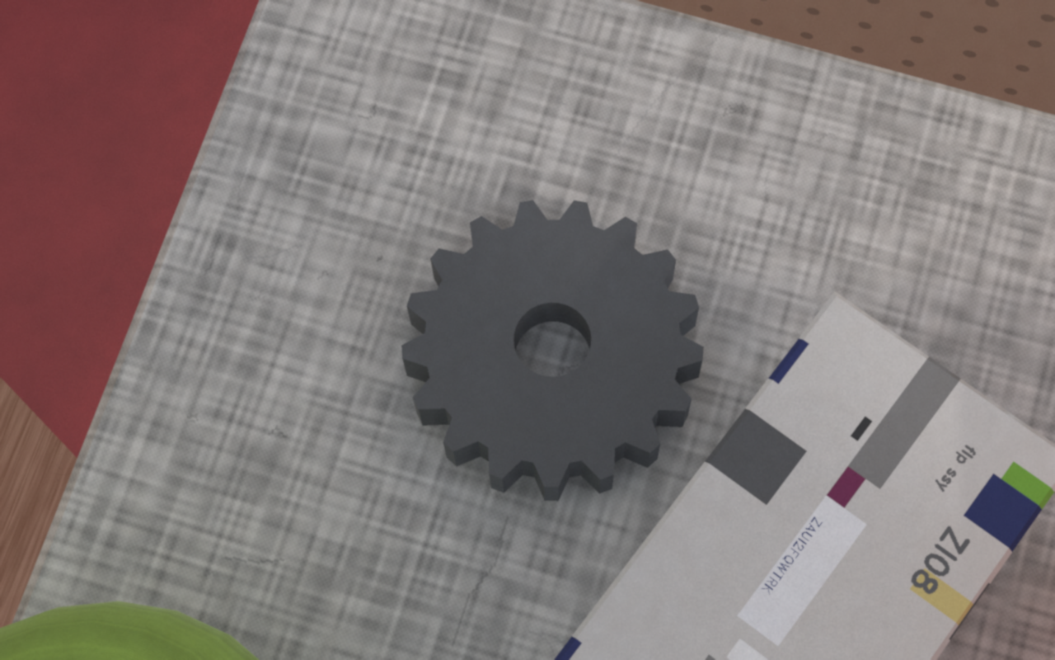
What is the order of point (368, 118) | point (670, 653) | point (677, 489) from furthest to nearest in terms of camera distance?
point (368, 118) → point (677, 489) → point (670, 653)

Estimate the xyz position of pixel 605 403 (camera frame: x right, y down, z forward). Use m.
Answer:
(0.013, 0.012, 0.325)

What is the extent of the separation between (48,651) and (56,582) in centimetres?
6.0

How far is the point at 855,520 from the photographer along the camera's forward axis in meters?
0.289

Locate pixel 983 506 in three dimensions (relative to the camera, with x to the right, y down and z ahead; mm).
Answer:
(68, 26, 289)

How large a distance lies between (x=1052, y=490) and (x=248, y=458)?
133 millimetres

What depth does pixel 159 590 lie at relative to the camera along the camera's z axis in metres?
0.327

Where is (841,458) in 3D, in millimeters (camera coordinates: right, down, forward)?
(47, 19, 292)

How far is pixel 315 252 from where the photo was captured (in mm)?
345

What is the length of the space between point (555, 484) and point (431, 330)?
0.111 feet

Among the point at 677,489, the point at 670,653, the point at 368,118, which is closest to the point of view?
the point at 670,653

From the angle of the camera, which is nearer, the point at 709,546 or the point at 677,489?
the point at 709,546

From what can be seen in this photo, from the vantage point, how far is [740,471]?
0.957 feet

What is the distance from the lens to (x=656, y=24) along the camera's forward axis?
0.358m

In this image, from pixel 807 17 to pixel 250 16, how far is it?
673mm

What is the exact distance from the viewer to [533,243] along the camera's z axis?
0.334 m

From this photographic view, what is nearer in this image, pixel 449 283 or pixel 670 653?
pixel 670 653

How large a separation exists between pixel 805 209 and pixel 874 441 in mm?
65

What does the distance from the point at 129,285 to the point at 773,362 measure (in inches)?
36.59

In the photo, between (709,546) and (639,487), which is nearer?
(709,546)

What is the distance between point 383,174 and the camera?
0.349m

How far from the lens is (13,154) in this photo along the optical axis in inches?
49.15

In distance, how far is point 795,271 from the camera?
342 mm
